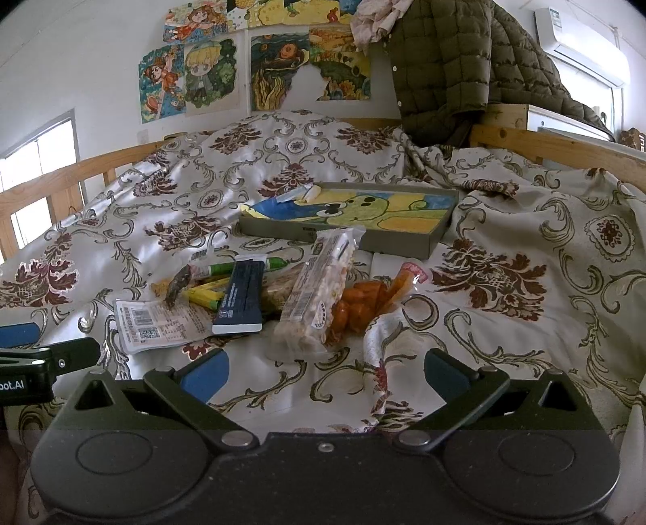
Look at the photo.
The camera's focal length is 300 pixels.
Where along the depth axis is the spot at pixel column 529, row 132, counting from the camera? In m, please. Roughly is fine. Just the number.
0.51
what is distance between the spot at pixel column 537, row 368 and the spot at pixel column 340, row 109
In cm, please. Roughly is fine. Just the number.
129
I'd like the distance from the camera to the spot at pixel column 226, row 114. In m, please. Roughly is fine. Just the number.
1.16
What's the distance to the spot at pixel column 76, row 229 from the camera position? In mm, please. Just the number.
373
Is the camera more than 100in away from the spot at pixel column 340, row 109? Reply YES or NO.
NO
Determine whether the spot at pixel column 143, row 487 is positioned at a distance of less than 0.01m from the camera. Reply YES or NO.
NO
